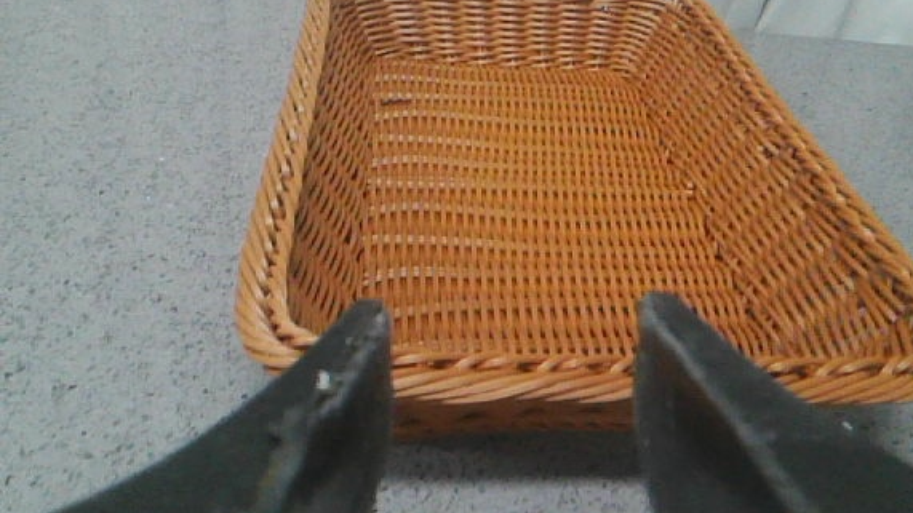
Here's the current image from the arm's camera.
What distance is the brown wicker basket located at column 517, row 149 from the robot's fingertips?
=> 321 mm
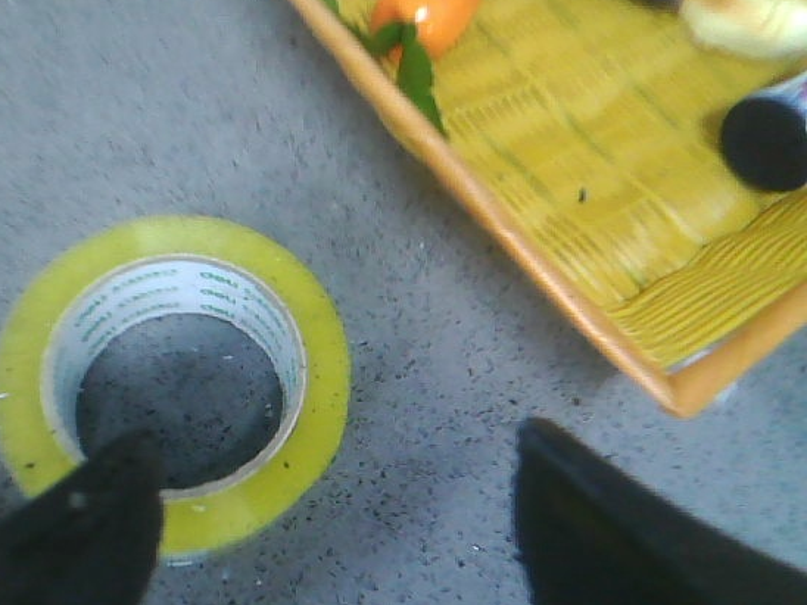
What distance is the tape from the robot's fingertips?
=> 150 mm
